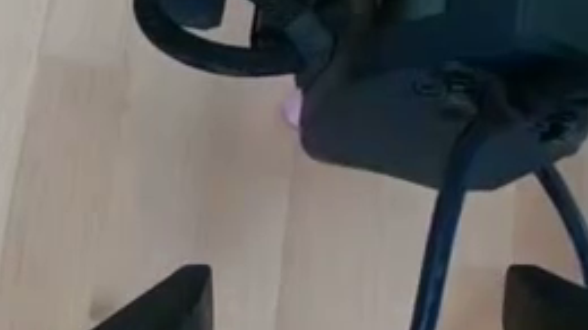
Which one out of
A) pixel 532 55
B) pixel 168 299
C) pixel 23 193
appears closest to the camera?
pixel 168 299

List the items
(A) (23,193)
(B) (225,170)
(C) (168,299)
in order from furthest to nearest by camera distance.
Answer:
(B) (225,170)
(A) (23,193)
(C) (168,299)

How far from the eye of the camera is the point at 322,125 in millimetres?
175

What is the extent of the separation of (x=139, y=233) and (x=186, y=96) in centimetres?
7.9

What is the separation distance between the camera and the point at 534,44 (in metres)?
0.128

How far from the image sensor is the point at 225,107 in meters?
0.401

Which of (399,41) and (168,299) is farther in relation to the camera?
(399,41)

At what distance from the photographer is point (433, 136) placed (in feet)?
0.529

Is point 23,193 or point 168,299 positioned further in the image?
point 23,193

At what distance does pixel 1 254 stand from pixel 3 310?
2.7 centimetres

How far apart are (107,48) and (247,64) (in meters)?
0.177

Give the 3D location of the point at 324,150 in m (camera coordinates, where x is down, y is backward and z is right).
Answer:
(-0.004, -0.185, 0.008)

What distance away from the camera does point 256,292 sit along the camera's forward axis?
386 mm

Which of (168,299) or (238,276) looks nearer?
(168,299)

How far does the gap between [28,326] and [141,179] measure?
0.091 metres

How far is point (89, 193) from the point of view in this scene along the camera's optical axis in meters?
0.370

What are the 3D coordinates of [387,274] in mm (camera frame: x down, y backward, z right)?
(61, -410, 52)

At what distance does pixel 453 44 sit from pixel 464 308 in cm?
31.1

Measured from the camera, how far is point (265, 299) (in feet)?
1.267

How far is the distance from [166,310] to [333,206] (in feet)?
1.055

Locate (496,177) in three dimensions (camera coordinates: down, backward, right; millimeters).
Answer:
(3, -166, 45)

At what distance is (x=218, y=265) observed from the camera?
15.06 inches

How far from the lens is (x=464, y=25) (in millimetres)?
135
